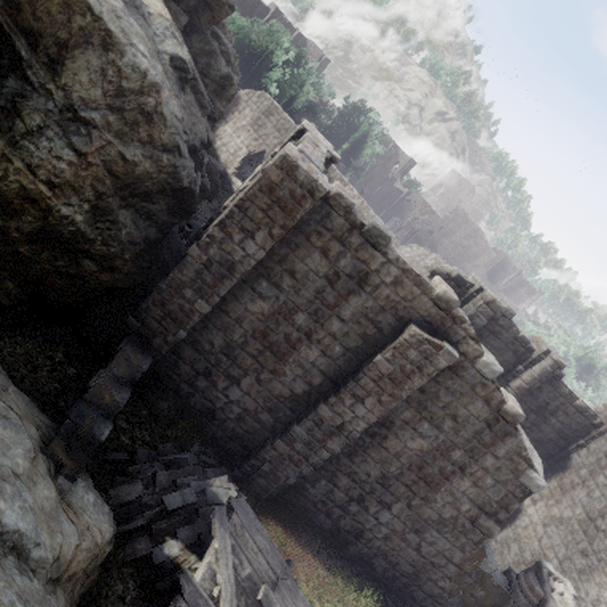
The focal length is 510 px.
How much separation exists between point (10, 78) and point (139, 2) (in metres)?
4.53

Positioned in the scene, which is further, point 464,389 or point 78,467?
point 464,389

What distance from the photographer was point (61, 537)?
798 centimetres

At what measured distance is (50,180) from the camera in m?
9.53

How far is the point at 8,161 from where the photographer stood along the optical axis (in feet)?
29.4

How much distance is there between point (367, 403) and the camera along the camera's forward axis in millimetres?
13137

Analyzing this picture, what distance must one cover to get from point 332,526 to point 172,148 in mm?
11486

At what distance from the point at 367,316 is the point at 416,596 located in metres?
9.64

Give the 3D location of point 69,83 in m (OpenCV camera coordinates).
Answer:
(-4.61, -4.34, 9.53)

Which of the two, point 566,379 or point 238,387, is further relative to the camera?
point 566,379

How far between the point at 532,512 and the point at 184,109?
899 inches

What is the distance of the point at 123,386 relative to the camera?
37.2ft

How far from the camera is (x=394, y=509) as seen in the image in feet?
49.5

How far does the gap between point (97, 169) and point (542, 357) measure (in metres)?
20.1

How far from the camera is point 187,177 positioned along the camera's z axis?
11.8 m

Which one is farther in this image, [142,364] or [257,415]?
[257,415]

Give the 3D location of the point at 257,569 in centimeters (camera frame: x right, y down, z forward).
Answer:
(-99, 552, 1115)

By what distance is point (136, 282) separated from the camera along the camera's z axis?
42.2ft

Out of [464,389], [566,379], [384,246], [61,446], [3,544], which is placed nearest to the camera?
[3,544]

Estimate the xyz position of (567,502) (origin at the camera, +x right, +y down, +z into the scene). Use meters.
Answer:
(11.47, 8.54, 23.47)

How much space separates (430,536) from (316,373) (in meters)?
6.26

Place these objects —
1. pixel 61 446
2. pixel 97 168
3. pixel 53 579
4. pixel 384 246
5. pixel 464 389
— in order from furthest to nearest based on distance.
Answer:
pixel 464 389 > pixel 384 246 > pixel 97 168 > pixel 61 446 > pixel 53 579

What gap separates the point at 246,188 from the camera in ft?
38.9
